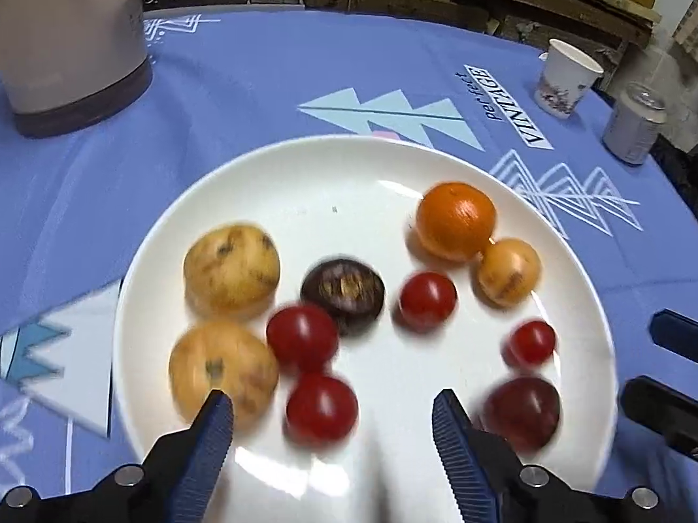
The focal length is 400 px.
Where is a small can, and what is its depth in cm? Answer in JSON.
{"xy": [638, 120], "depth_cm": 32.6}
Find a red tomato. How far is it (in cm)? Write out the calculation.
Position in the image: (300, 332)
Endpoints: (266, 337), (338, 337)
Span in the image = 338 - 266 = 72 px
True span ~ 3.1 cm
Depth = focal length * true span / span in the image = 400 * 3.1 / 72 = 17.2 cm
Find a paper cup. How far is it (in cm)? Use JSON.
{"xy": [569, 72], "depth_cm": 35.0}
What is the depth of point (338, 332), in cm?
19.4
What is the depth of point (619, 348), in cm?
23.1
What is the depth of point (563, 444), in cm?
17.2
